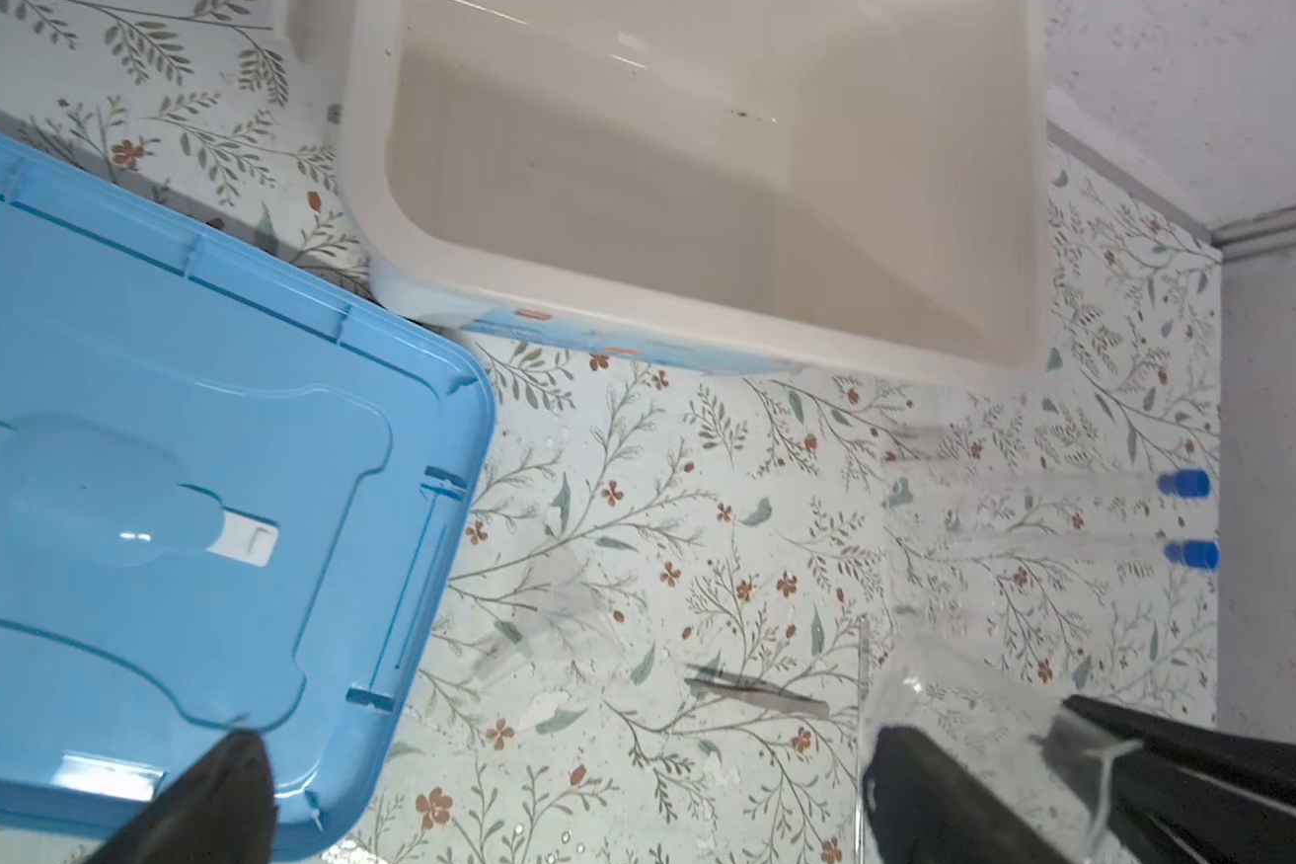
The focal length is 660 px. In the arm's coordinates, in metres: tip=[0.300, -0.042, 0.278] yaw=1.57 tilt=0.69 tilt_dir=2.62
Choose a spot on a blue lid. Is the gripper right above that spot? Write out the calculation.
Blue lid: at (80, 470)
Going straight down, the gripper lands at: (371, 558)
Gap right in the image ≈ -0.126 m
Gap up in the image ≈ 0.043 m
Image right, in the arm's axes = (cos(yaw), sin(yaw)) = (cos(1.57), sin(1.57)) = (0.001, 1.000)
Image up, in the arm's axes = (-sin(yaw), cos(yaw)) = (-1.000, 0.001)
Move = gap right · image right + gap up · image up = -0.126 · (0.001, 1.000) + 0.043 · (-1.000, 0.001) = (-0.043, -0.126) m
New position = tip + move = (0.300, -0.042) + (-0.043, -0.126) = (0.257, -0.168) m
Length of the move = √((-0.043)² + (-0.126)²) = 0.133 m
Lined up (within 0.02 m)? 0.133 ≥ 0.02, so no
